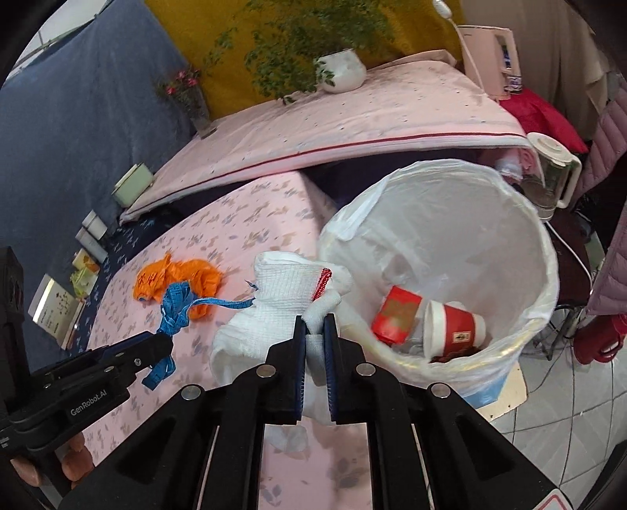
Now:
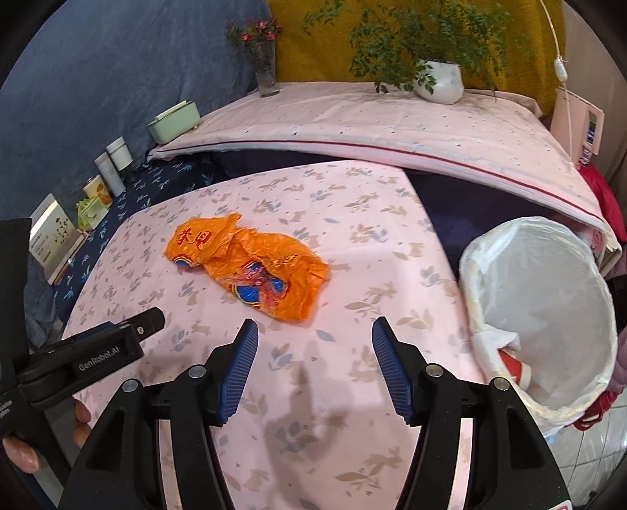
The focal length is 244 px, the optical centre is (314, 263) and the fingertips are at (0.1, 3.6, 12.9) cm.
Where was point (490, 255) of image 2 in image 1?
[354, 220]
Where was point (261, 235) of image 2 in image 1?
[185, 264]
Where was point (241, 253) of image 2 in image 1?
[174, 281]
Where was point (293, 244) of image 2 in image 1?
[201, 265]
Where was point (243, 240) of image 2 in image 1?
[172, 271]
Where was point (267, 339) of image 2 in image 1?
[189, 335]
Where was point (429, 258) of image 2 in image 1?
[297, 243]
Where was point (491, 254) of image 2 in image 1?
[355, 219]
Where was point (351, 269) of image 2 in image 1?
[240, 270]
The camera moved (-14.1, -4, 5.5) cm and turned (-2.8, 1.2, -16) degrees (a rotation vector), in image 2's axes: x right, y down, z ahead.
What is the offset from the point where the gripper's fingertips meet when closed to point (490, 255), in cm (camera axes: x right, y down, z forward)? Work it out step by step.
Match in image 1: (354, 220)
Lens distortion: too large to triangulate
Depth ≈ 21.7 cm
Right of the camera ≈ 19.3 cm
Down from the camera ≈ -1.0 cm
Offset = (right, down, depth) - fingertips = (19.3, -1.0, 21.7) - (0.1, 3.6, 12.9) = (19.2, -4.6, 8.8) cm
Would closing now pinch that exact spot? no
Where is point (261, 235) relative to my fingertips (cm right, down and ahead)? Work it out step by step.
Match in image 1: (185, 264)
Lens distortion: too large to triangulate
Depth ≈ 28.9 cm
Right of the camera ≈ -6.5 cm
Down from the camera ≈ -3.5 cm
Offset = (right, down, depth) - fingertips = (-6.5, -3.5, 28.9) - (0.1, 3.6, 12.9) = (-6.6, -7.1, 16.0) cm
Would closing now pinch that exact spot? no
